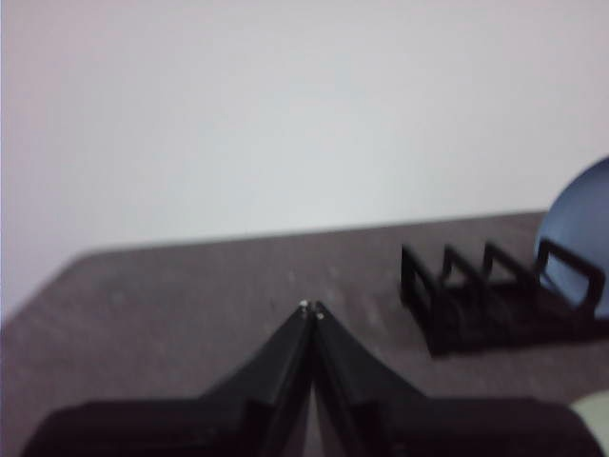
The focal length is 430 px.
(1) I'd like the distance from the camera to the spot at 218,244. (Unit: cm)
Solution: around 78.5cm
(2) I need the actual distance from the spot at 114,308 to the spot at 357,49, not the on-screen one. (Unit: cm)
Solution: around 55.1cm
(3) In this picture, how far from the camera is the spot at 344,175? (Unit: cm)
Solution: around 79.9cm
(4) Is the spot at 114,308 more in the foreground than the spot at 514,28? (Y/N)
Solution: Y
(5) Report the depth value at the spot at 344,82. (Unit: cm)
Solution: around 74.3cm
